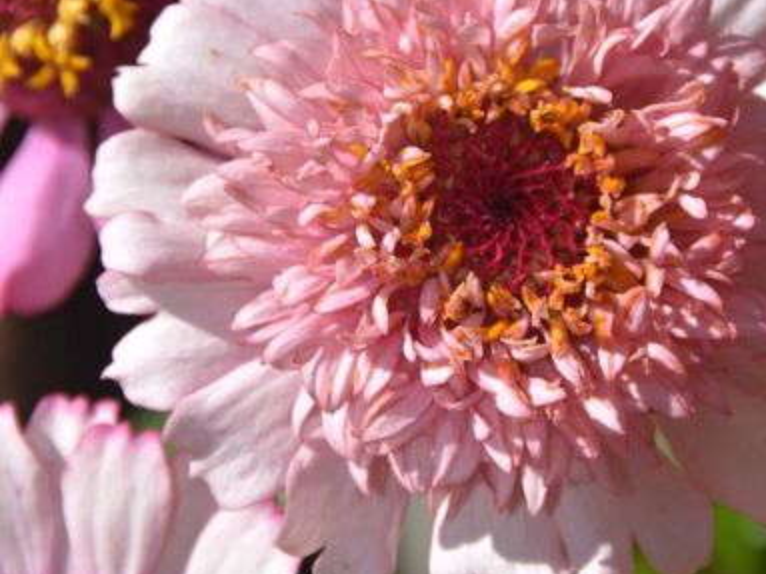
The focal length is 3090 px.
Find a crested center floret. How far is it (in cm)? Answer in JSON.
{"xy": [503, 197], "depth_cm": 27.1}
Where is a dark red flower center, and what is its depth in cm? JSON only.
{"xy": [507, 199], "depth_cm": 27.0}
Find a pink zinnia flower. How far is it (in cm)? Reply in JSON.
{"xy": [495, 229], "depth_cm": 27.0}
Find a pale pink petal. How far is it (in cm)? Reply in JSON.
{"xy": [113, 519], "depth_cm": 28.1}
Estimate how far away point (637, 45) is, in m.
0.265
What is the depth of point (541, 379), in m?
0.265
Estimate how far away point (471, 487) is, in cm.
26.9
